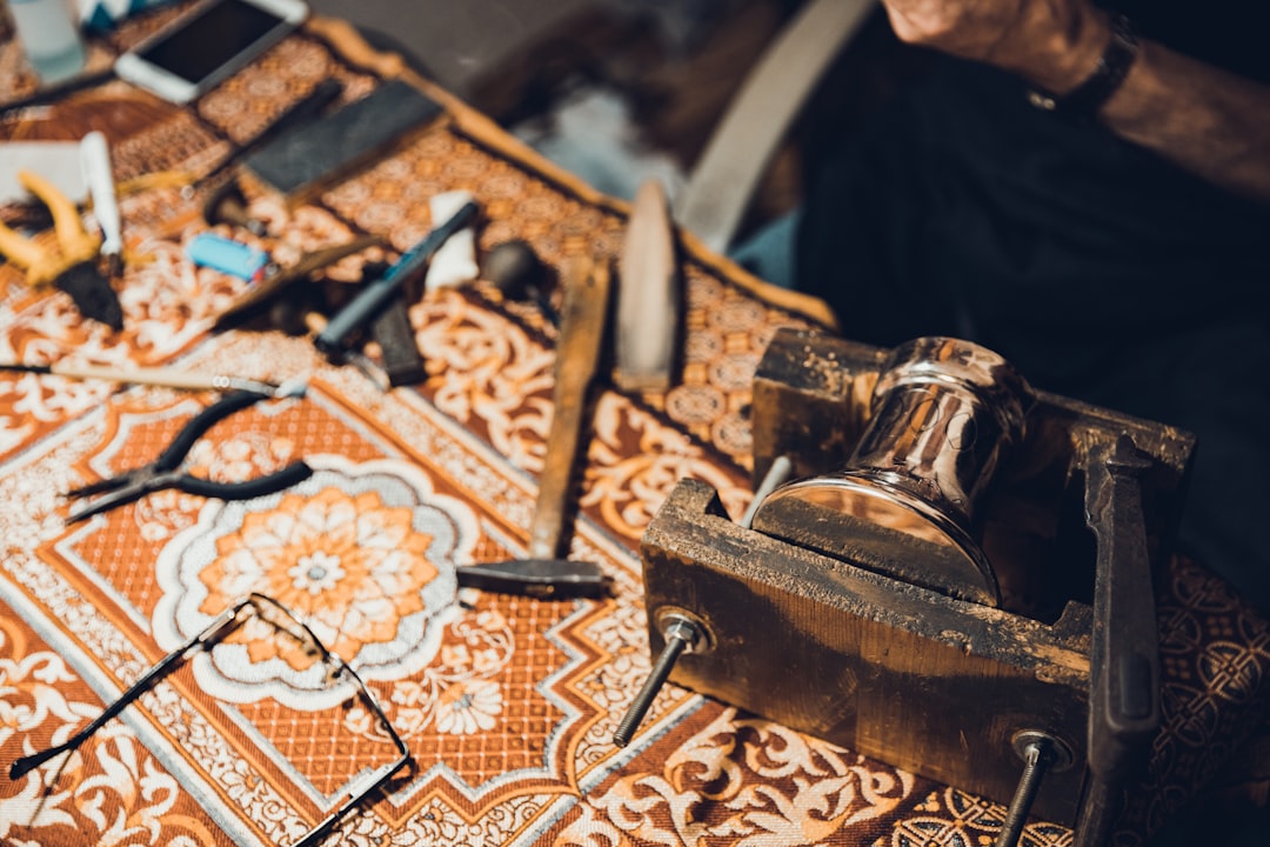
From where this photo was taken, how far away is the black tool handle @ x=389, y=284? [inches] It's about 39.6 inches away.
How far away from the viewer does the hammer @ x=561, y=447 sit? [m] I'd estimate 0.928 meters.
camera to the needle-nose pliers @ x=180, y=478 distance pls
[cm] The needle-nose pliers @ x=180, y=478 sits about 92.1 centimeters away.
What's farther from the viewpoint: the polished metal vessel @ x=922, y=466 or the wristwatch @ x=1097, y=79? Looks like the wristwatch.
